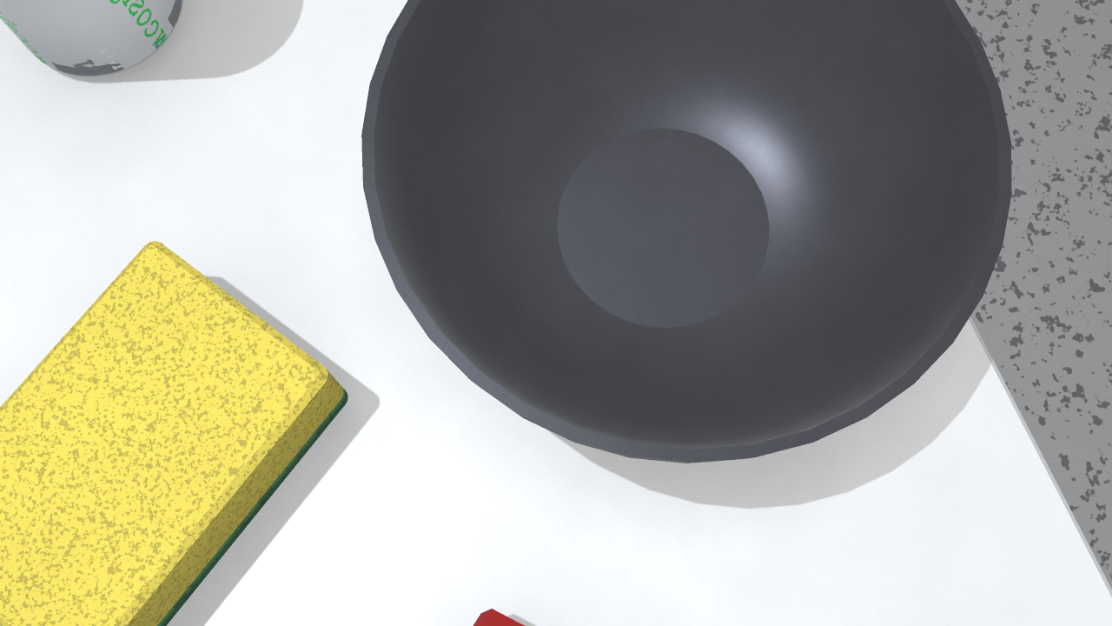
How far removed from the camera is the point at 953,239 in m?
0.28

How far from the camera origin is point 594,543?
1.014 ft

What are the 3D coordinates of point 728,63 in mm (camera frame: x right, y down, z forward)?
(52, -76, 335)

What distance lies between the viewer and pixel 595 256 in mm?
328

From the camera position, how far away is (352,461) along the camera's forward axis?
0.32 m

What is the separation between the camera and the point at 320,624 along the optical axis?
0.30m

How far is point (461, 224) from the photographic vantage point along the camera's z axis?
1.027 ft

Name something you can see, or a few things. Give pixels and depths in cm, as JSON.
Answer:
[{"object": "bowl", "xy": [688, 208], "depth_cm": 33.2}]

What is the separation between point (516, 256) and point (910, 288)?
11.1cm

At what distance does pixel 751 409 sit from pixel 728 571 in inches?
1.91

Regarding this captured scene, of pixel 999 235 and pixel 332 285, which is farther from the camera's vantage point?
pixel 332 285

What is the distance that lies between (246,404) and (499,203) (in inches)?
3.67

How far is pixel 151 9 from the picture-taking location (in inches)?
13.12

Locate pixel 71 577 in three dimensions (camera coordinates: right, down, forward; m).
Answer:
(-0.121, 0.066, 0.276)

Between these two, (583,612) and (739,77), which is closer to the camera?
(583,612)

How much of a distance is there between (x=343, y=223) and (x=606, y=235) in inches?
3.15

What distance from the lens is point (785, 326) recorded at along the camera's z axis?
0.32 meters
